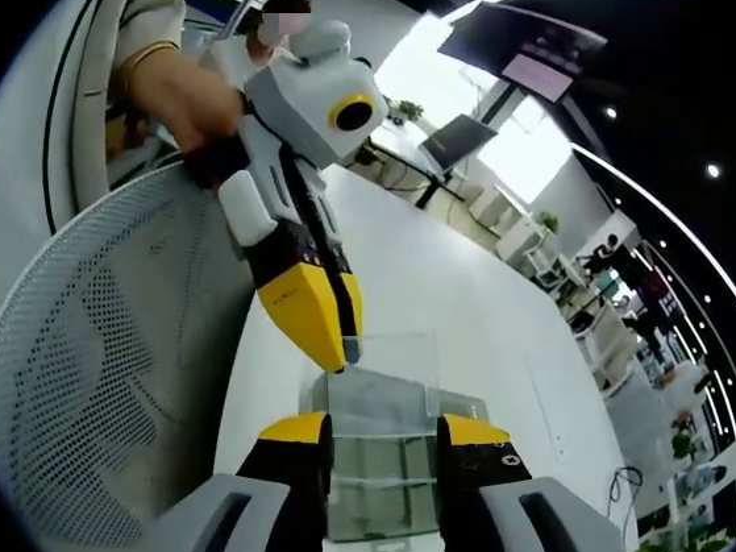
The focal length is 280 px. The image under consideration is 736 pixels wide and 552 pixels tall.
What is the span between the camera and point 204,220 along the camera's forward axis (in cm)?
21.4

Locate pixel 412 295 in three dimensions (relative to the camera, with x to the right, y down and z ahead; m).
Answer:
(0.079, 0.035, 0.489)

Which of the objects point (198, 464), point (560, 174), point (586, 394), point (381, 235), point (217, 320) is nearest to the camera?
point (198, 464)

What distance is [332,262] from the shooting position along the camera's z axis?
0.150m

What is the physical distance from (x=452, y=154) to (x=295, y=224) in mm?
875

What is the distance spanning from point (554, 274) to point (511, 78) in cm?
326.8

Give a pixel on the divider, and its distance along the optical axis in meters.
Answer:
(391, 366), 0.117 meters

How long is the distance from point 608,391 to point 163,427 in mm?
2177

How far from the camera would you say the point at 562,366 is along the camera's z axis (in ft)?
2.193

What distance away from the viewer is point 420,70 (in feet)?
12.174

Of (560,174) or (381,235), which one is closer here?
(381,235)

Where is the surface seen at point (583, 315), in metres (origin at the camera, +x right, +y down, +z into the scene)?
(3.083, 0.524, 3.081)

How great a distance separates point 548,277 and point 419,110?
106.56 inches

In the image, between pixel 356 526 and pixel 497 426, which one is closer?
pixel 356 526

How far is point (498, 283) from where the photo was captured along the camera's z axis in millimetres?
798

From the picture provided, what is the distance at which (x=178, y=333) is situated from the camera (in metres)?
0.196

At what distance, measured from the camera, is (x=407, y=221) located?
0.723 meters

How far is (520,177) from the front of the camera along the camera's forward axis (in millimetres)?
4622

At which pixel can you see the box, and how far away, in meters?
(385, 490), 0.216 meters
